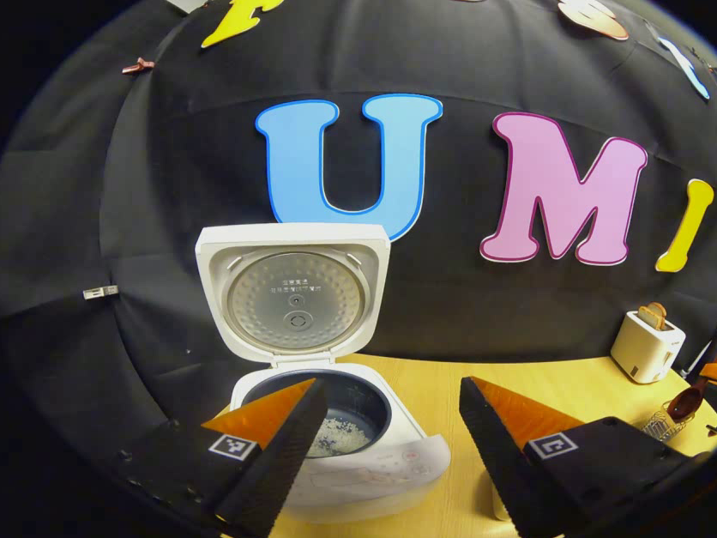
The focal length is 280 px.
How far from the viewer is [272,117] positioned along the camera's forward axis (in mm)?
422

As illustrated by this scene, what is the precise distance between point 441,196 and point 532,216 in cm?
16.8

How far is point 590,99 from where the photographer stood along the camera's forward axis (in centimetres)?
26.6

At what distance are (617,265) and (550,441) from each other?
0.59 m

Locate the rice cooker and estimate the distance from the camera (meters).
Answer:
[337, 425], 0.398 meters

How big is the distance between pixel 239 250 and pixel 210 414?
0.63 m

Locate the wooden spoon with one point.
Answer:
[689,399]

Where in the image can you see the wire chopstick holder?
[663, 425]

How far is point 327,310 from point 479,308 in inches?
12.64

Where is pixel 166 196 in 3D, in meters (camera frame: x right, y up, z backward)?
(-0.491, 0.196, -0.548)

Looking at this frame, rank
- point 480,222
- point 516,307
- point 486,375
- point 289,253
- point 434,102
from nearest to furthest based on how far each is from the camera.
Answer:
1. point 289,253
2. point 434,102
3. point 480,222
4. point 516,307
5. point 486,375

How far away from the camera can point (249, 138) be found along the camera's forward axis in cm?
45.2

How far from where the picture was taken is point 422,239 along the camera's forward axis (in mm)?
473

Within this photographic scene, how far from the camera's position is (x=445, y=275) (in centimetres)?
49.8

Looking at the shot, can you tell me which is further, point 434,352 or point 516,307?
point 434,352

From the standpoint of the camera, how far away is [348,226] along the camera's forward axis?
13.47 inches

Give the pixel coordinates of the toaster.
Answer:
(647, 345)

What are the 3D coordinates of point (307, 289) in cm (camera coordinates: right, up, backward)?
(-6.8, -3.1, -35.8)

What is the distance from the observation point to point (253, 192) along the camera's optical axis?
501 mm

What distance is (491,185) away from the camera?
39.9cm

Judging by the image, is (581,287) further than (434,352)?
No
